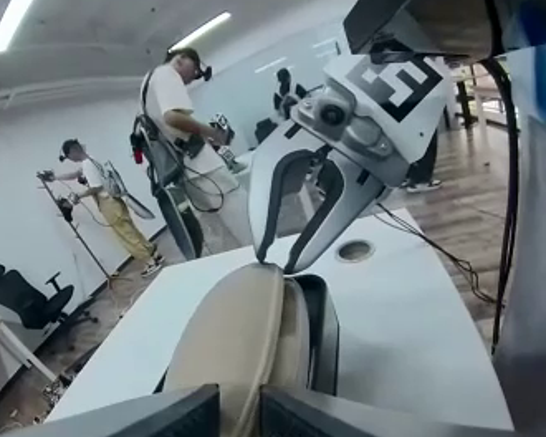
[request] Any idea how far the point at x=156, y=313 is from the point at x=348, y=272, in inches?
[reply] 14.3 in
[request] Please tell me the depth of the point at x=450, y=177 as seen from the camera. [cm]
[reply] 204.4 cm
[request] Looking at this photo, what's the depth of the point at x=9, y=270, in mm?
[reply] 1809 mm
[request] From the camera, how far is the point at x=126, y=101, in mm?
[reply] 4063 mm
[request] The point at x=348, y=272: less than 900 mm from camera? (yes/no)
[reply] Yes
